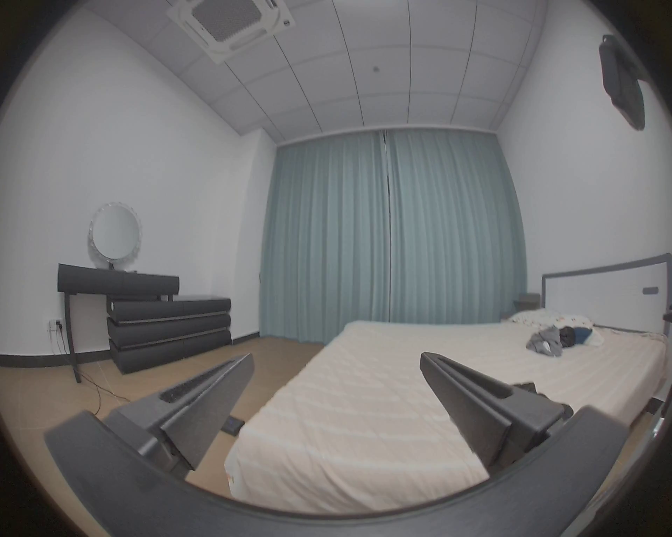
Distance of the point at x=287, y=355 relative to the point at x=277, y=158?
A. 270 centimetres B. 452 centimetres C. 162 centimetres
A
Say whether the point at x=345, y=139 sits closer to the lens than the point at x=287, y=355 does.
A. No B. Yes
A
How much extra distance from the camera does the point at x=277, y=158 have compared with the point at x=232, y=327?
A. 35 centimetres B. 19 centimetres C. 64 centimetres
C
How far is the point at x=238, y=120 located from the point at x=431, y=122?
A. 259 centimetres B. 175 centimetres C. 119 centimetres
A
what is distance between the point at x=345, y=139 and the point at x=260, y=279
A. 224 centimetres B. 55 centimetres C. 111 centimetres D. 453 centimetres
A
How far away from the viewer does the point at x=431, y=122 sit?
A. 66 centimetres B. 183 centimetres C. 110 centimetres
B
Compute the depth of the point at x=238, y=120 in camera coordinates.
A. 47 centimetres B. 364 centimetres C. 93 centimetres D. 184 centimetres
D
